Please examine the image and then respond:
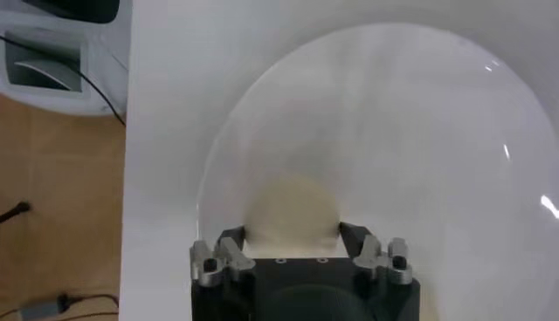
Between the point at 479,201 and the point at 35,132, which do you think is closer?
the point at 479,201

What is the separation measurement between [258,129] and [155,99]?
0.086 metres

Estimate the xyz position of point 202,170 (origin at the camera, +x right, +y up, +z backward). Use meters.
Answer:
(-0.066, -0.005, -0.239)

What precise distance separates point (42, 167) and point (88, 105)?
40.2 centimetres

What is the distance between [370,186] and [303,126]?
7.9 cm

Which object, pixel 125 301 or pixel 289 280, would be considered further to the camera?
pixel 125 301

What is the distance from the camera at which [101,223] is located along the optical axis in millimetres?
987

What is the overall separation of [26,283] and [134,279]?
3.576 ft

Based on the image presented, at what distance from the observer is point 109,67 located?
0.709 m

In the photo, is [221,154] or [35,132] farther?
[35,132]

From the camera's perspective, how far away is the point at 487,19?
254 millimetres

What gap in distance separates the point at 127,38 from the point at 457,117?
0.748 metres

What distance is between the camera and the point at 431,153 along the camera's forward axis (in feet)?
0.832

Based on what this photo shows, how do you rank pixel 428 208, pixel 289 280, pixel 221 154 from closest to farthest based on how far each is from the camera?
pixel 289 280 → pixel 221 154 → pixel 428 208

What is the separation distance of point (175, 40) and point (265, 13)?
75 millimetres

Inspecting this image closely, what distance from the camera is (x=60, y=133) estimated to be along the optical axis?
0.952 metres

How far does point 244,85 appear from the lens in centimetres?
23.8

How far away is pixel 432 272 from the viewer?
0.262 meters

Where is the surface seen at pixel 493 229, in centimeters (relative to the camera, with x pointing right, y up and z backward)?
(19.4, -6.1, -26.4)

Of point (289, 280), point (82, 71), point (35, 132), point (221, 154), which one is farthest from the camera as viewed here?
point (35, 132)

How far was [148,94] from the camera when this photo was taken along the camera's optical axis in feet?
0.758

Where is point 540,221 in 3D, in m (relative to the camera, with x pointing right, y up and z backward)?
(0.239, -0.053, -0.266)

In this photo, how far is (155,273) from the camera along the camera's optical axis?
240 mm
